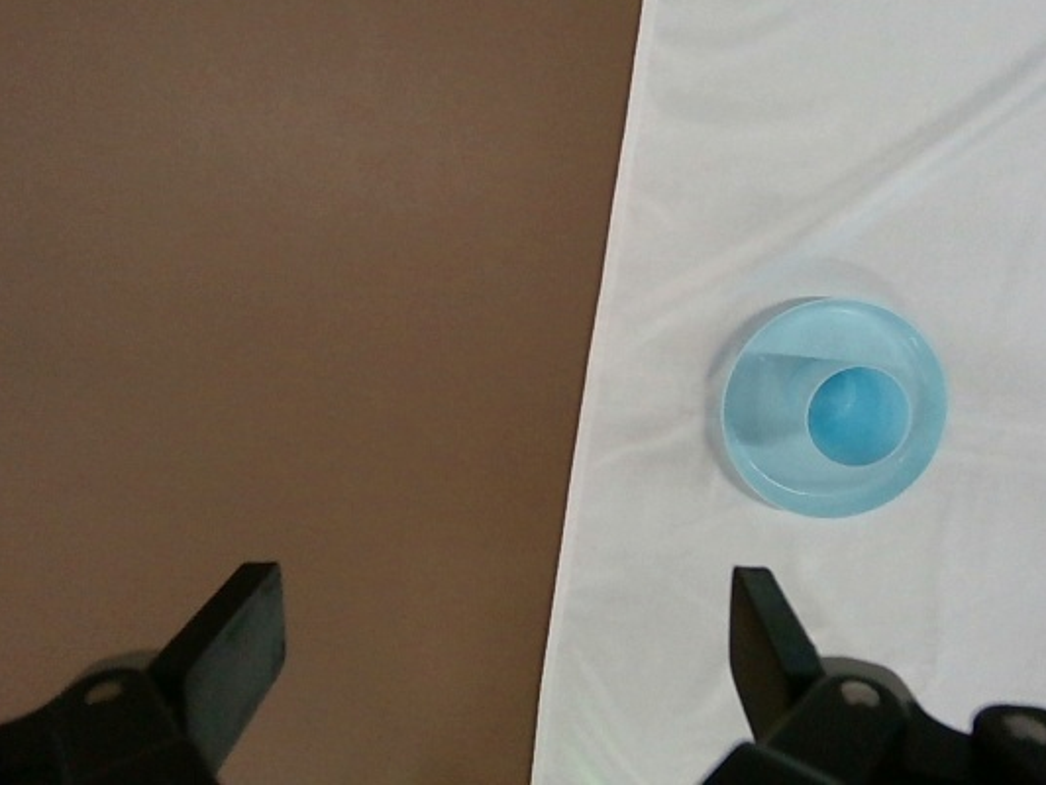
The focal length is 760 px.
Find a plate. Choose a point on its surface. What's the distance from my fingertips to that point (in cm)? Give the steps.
Where the fingertips would meet: pixel (505, 610), depth: about 16.4 cm
Plate: pixel (764, 422), depth: about 63.2 cm
Forward = object depth - fingertip depth = 63.2 - 16.4 = 46.8 cm
Right of the fingertips: about 18.5 cm
Down from the fingertips: about 2.1 cm
Straight-line distance = sqrt(forward^2 + right^2 + down^2) = sqrt(46.8^2 + 18.5^2 + 2.1^2) = 50.4 cm
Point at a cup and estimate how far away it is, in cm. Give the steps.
Pixel: (858, 418)
Edges: (725, 407), (944, 407)
Size in pixels = 944 - 725 = 219 px
Physical size: about 18.4 cm
Distance = focal length * physical size / size in pixels = 760 * 18.4 / 219 = 63.9 cm
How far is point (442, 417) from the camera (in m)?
0.638
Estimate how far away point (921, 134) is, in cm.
60.8
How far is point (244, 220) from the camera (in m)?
0.618
